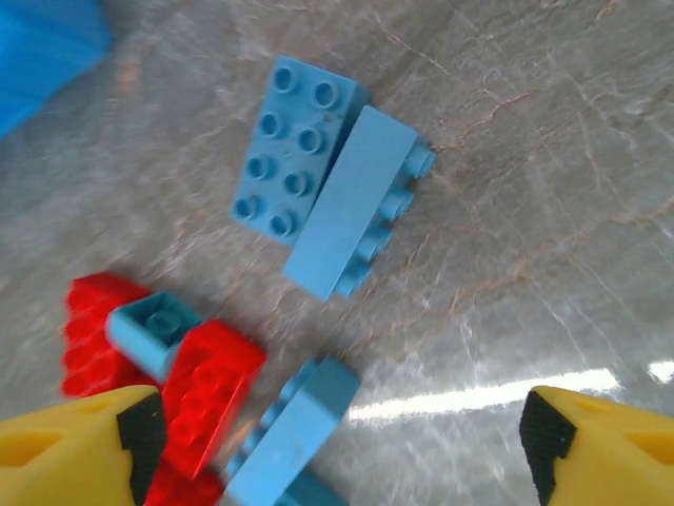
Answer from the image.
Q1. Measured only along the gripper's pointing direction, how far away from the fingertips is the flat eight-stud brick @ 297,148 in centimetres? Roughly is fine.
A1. 8 cm.

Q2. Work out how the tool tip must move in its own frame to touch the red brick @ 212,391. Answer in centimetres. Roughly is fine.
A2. Left 6 cm, down 6 cm, forward 6 cm.

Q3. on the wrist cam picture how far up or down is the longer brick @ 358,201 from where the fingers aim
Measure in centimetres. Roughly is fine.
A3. Up 3 cm.

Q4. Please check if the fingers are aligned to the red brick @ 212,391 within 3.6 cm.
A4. No.

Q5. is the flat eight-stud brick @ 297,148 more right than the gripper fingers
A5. No.

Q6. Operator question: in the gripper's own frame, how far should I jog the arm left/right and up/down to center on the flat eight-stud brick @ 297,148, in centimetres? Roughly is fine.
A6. Left 2 cm, up 4 cm.

